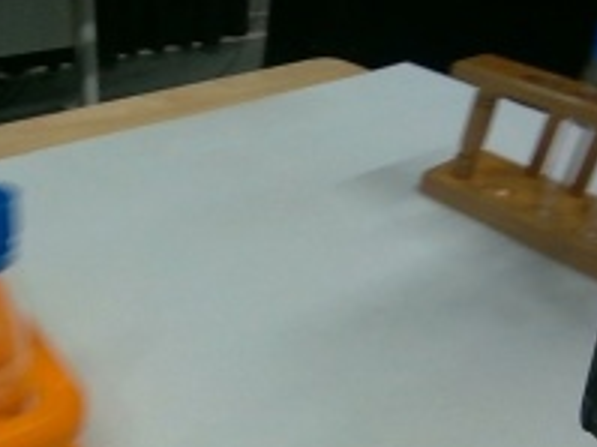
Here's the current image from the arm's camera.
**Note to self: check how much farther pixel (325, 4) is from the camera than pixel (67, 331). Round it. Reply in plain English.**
Compared with pixel (67, 331), pixel (325, 4) is farther from the lens by 1.2 m.

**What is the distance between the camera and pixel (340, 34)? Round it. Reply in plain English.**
Judging by eye, pixel (340, 34) is 1.4 m from the camera.

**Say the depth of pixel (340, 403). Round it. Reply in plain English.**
Pixel (340, 403) appears at a camera distance of 0.3 m.

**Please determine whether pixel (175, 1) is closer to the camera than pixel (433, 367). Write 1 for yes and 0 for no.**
0

